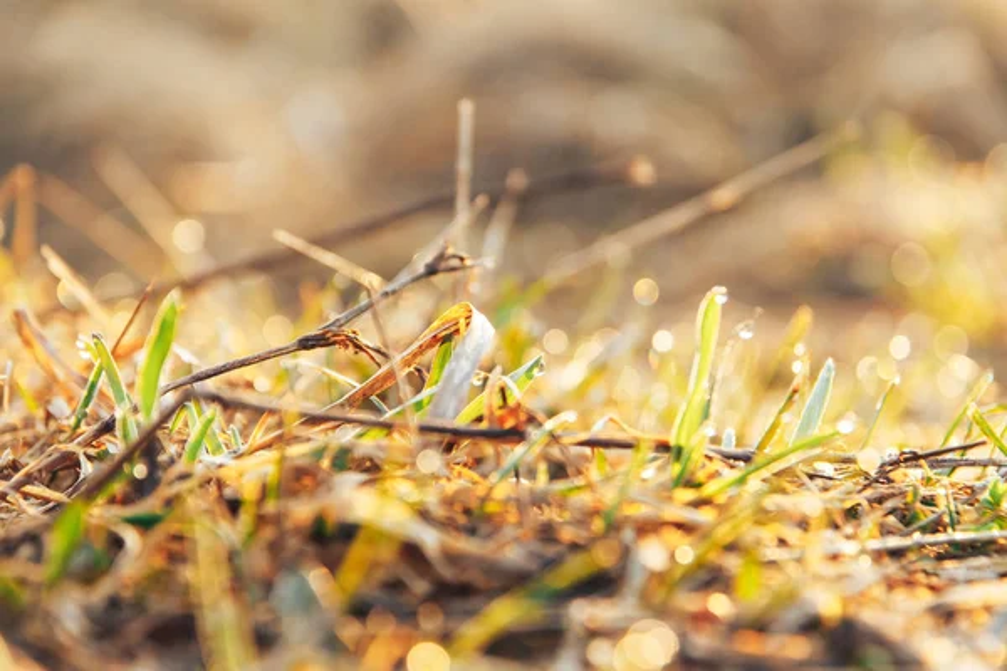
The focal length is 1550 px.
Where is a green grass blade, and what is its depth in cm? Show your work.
Position in the image: (700, 369)
Opposite edges: (683, 447), (717, 287)
Span in the image = √((717 − 683)² + (447 − 287)²) = 164 px
Actual span ≈ 3.2 cm
Distance = focal length × actual span / span in the image = 1550 × 3.2 / 164 = 30.2 cm
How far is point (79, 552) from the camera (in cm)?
27.1
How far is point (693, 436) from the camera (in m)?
0.30
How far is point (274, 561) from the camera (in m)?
0.27
